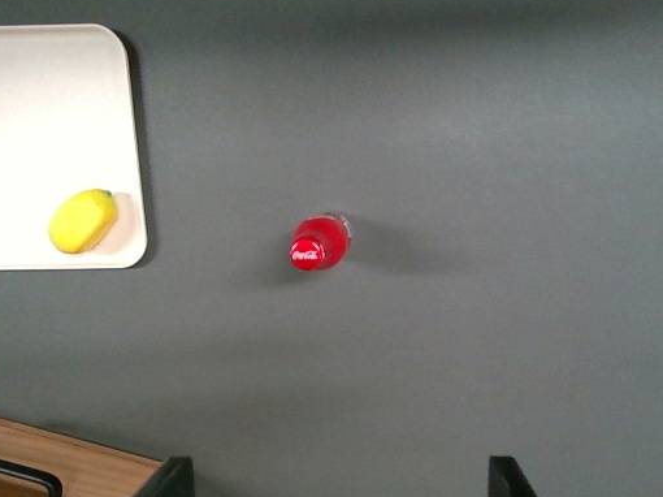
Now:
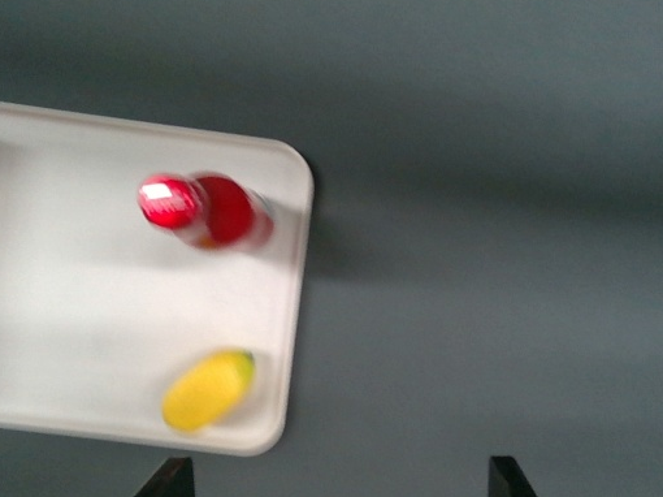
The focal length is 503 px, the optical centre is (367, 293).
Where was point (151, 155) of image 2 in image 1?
[3, 43]
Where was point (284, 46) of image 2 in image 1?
out of view
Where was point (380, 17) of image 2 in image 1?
out of view
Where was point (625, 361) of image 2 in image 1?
[400, 152]
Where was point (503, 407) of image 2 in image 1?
[308, 204]
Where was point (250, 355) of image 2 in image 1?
[107, 192]
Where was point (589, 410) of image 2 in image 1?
[377, 197]
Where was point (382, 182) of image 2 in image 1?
[180, 36]
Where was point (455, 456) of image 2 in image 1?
[278, 246]
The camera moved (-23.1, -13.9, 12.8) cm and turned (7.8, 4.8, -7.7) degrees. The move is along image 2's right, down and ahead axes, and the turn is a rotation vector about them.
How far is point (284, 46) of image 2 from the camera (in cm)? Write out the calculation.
Same point in image 1: out of view, so can't triangulate
Estimated depth ≈ 42.2 cm
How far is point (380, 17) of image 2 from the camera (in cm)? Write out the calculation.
Same point in image 1: out of view, so can't triangulate
Estimated depth ≈ 42.4 cm
